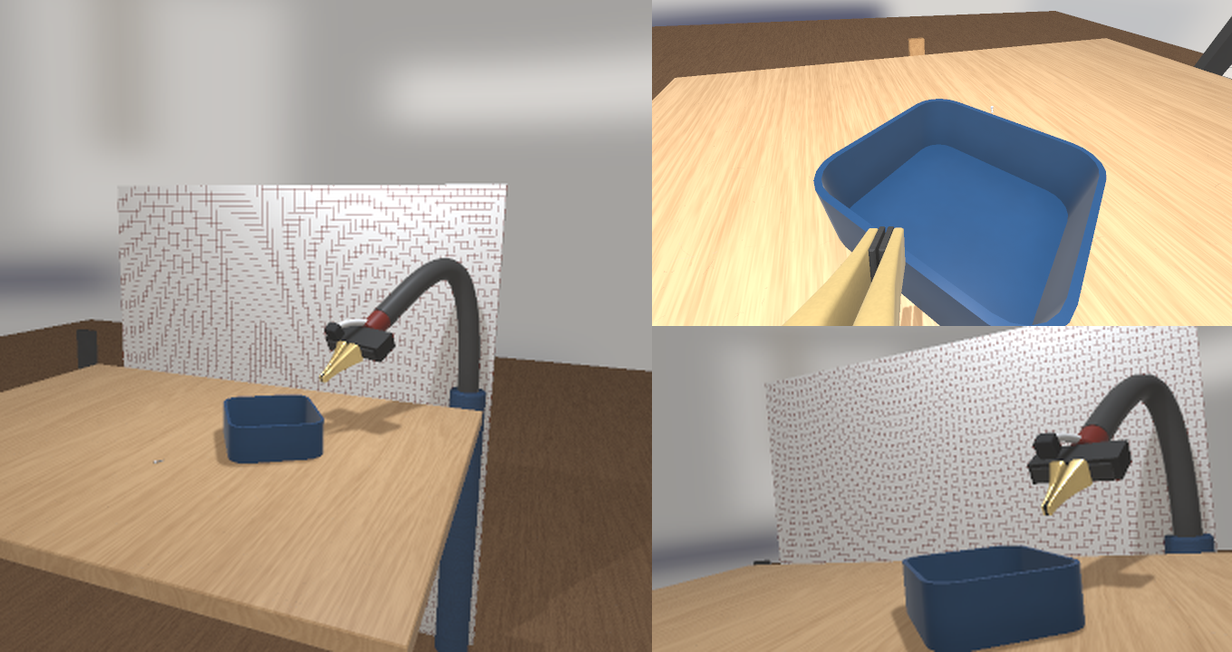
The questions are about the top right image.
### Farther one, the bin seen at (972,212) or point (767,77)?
Point (767,77) is the farther one.

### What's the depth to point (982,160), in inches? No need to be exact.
Somewhere near 12 in.

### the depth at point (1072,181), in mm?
That's 233 mm.

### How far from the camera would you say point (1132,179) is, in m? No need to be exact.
It's roughly 0.29 m from the lens.

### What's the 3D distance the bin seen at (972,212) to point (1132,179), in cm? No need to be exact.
About 21 cm apart.

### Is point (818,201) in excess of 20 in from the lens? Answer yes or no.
no

